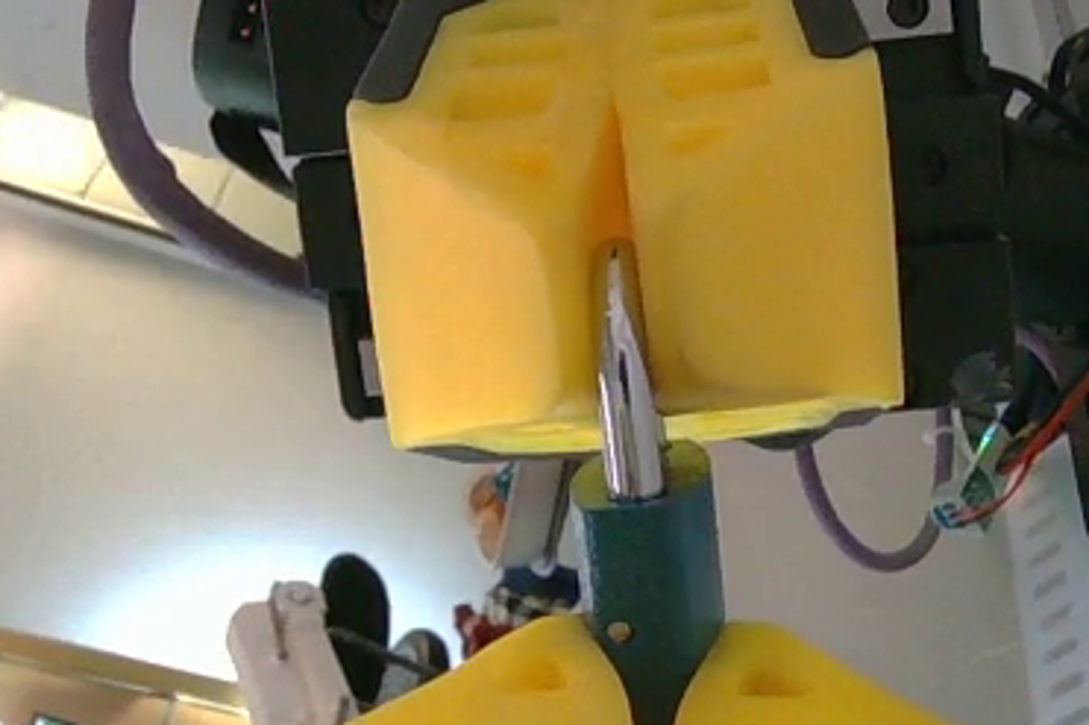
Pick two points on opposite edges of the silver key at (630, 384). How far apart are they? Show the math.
True size ≈ 1.8 cm
Opposite edges: (622, 250), (637, 499)
Size in the image = √((637 - 622)² + (499 - 250)²) = 249 px
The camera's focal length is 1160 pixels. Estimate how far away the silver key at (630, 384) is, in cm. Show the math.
Depth = focal length × true size / size in the image = 1160 × 1.8 / 249 = 8.4 cm
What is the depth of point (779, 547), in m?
0.607
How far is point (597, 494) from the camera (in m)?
0.086
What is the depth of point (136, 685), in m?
2.641
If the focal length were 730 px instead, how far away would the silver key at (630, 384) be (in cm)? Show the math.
Depth = focal length × true size / size in the image = 730 × 1.8 / 249 = 5.3 cm
